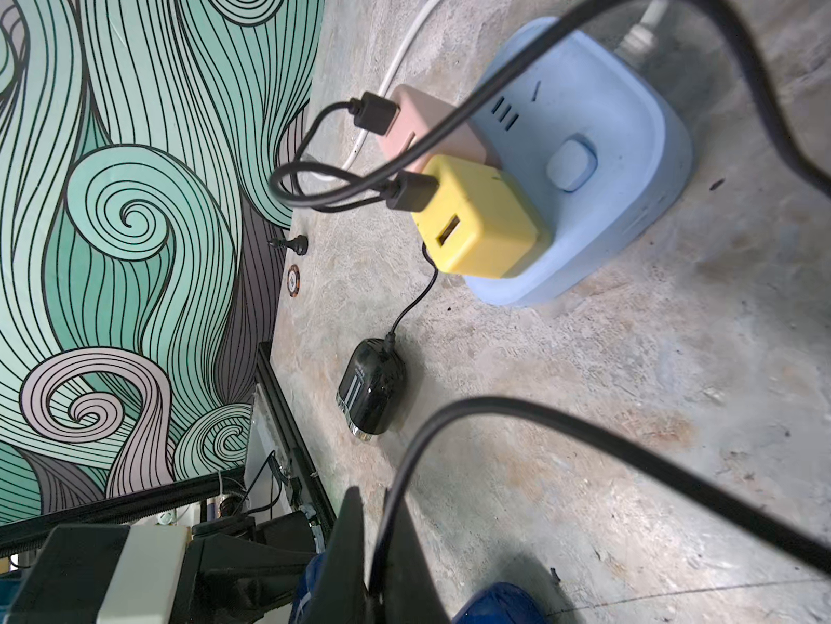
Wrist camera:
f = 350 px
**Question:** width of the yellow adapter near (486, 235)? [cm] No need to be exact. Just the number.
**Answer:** 5

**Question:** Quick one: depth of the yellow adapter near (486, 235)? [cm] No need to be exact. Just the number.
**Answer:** 12

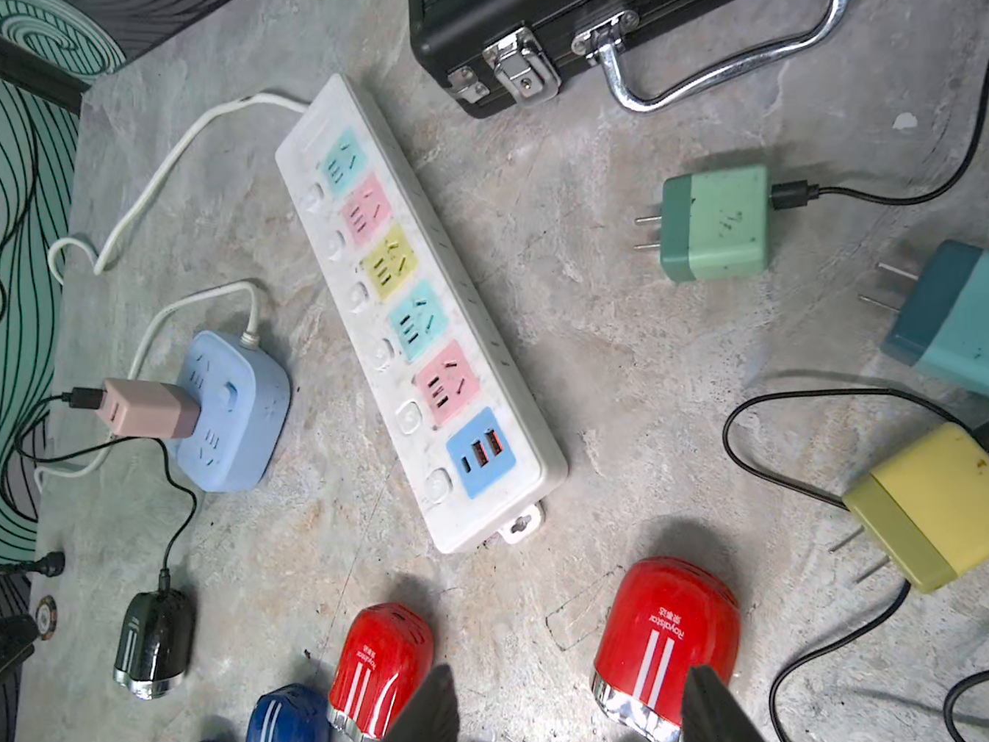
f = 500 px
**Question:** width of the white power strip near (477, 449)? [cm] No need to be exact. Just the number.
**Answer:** 8

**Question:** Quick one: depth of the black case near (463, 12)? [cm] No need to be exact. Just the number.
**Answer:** 25

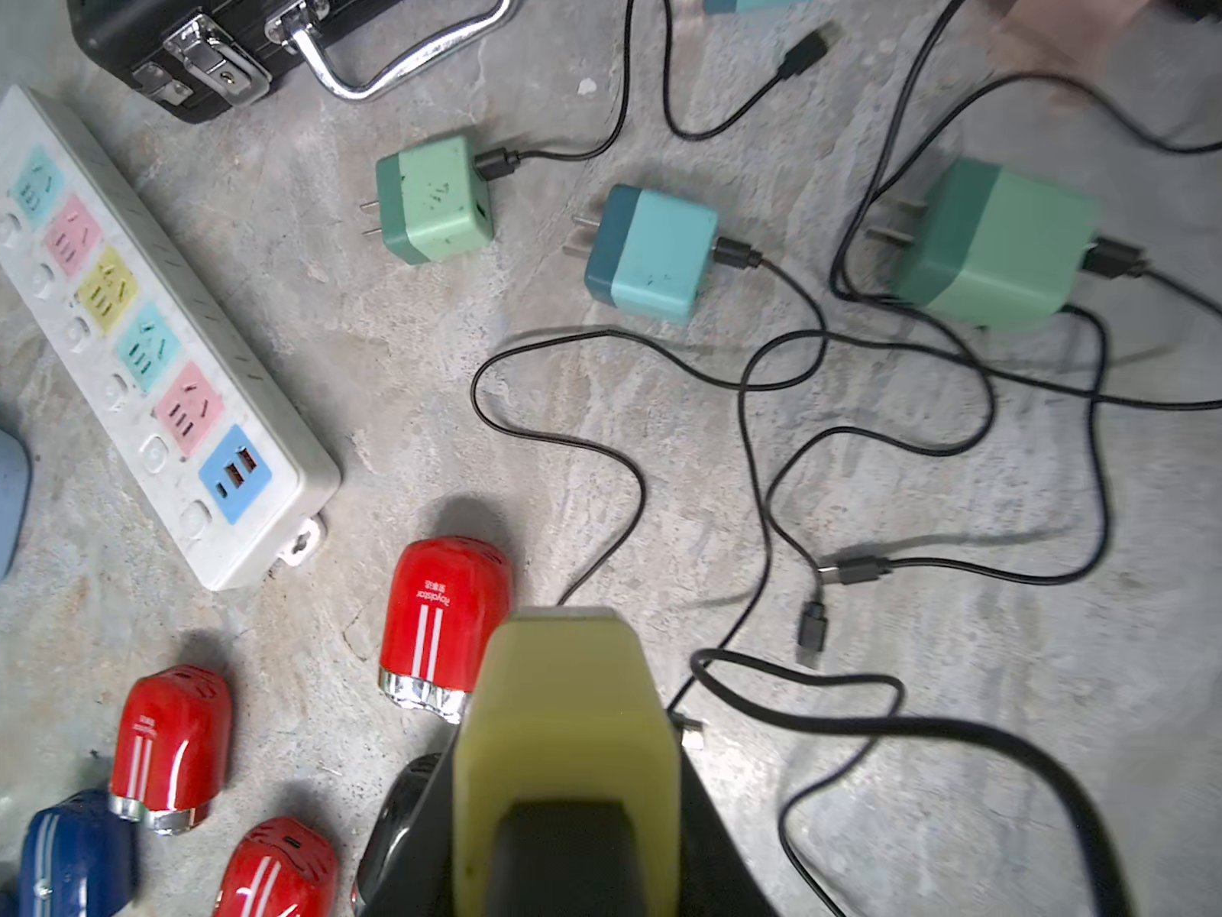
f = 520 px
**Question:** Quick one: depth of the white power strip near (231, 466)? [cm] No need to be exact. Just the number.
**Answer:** 25

